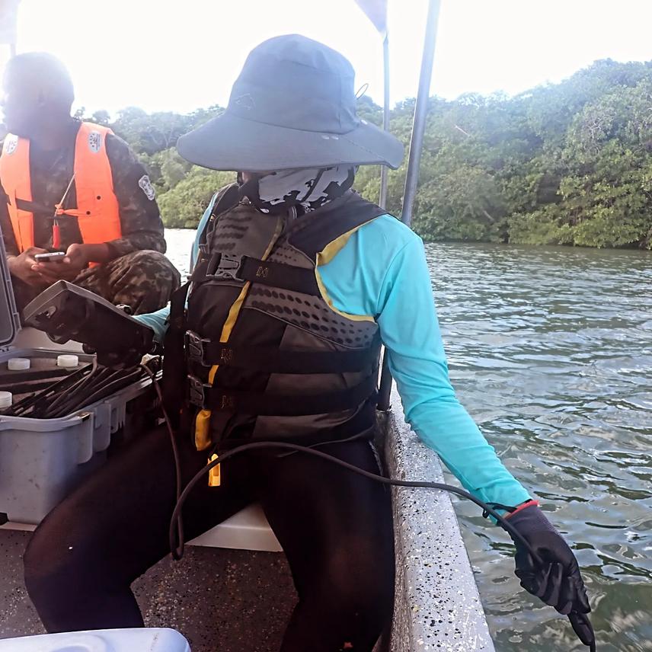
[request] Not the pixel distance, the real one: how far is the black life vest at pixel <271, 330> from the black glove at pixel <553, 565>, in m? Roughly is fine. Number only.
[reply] 0.7
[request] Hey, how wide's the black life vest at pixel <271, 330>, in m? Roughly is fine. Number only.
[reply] 0.4
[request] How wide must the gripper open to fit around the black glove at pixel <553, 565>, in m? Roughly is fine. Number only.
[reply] 0.1
